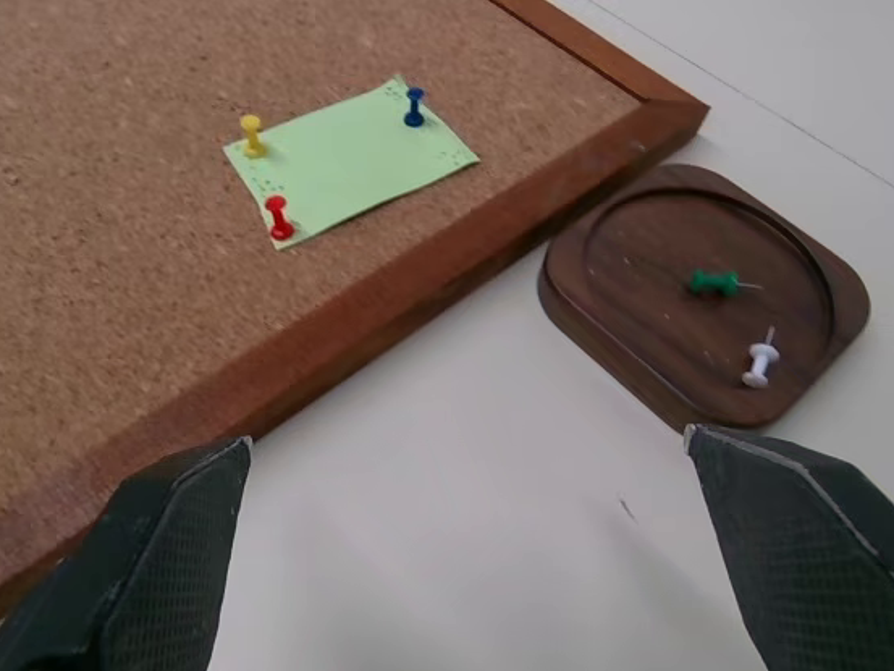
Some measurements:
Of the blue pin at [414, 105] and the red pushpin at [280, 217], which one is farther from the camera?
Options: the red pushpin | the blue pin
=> the blue pin
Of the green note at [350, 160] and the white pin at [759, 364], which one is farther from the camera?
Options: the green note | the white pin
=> the green note
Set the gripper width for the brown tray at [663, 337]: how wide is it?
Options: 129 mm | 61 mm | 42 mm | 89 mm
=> 89 mm
